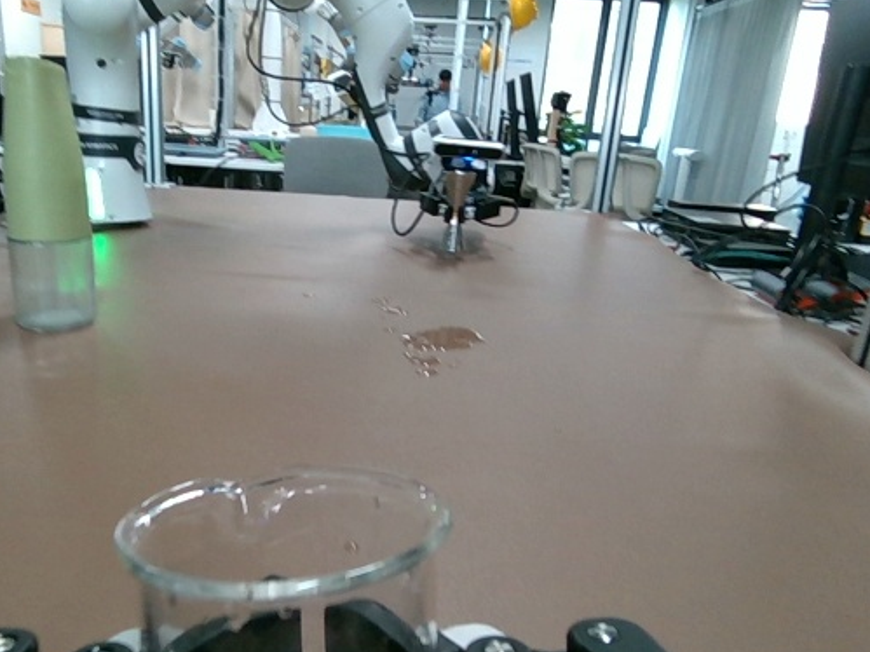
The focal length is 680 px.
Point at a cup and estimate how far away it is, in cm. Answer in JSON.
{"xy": [290, 635], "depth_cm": 10.1}
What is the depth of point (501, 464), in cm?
43.2
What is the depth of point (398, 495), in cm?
21.1
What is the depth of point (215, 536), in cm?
16.2
